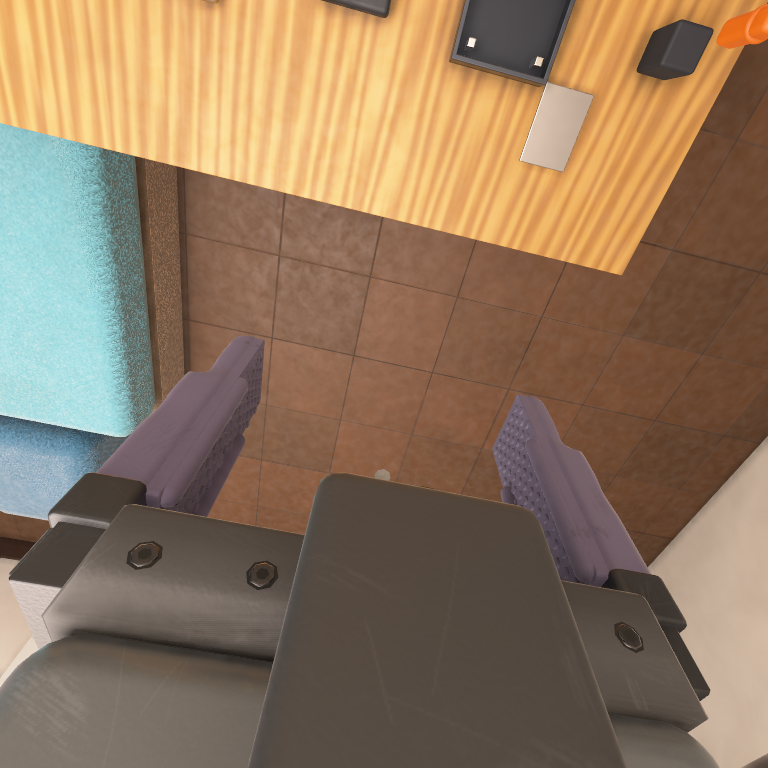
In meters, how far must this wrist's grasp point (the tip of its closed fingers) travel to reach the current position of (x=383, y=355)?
1.647

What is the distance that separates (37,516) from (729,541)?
10.657ft

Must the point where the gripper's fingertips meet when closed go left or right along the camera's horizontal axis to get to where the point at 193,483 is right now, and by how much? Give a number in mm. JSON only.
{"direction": "left", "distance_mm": 48}

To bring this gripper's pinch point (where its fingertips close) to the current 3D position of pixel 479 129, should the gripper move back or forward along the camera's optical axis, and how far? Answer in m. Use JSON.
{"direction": "forward", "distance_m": 0.569}

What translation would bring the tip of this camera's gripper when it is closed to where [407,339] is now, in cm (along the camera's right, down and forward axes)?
(10.0, -19.6, 159.7)

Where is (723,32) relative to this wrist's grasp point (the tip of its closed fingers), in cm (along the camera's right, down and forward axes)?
(42.4, -44.5, 35.5)

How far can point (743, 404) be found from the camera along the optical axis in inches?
73.10

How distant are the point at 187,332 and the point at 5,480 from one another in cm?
95.4

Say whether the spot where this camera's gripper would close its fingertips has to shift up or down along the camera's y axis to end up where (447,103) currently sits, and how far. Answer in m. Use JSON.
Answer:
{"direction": "up", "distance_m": 0.491}

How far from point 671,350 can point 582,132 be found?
1364mm

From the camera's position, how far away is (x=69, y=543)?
71mm

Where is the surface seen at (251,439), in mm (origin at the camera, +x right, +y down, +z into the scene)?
(-672, 281, 2077)

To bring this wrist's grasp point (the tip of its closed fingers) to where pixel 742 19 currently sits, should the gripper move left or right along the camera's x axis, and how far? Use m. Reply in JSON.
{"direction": "right", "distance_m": 0.425}

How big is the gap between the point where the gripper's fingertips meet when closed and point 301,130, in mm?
757

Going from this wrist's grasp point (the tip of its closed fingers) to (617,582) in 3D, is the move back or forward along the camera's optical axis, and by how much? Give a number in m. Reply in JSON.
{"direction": "back", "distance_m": 0.070}

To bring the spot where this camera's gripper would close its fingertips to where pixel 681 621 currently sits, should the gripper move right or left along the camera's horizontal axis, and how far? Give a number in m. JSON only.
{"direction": "right", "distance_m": 0.059}

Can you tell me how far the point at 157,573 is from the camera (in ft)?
0.197

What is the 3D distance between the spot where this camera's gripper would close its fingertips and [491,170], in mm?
750

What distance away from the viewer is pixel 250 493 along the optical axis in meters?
2.279

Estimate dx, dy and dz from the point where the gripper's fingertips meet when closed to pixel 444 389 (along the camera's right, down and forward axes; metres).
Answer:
(0.277, 0.020, 1.720)
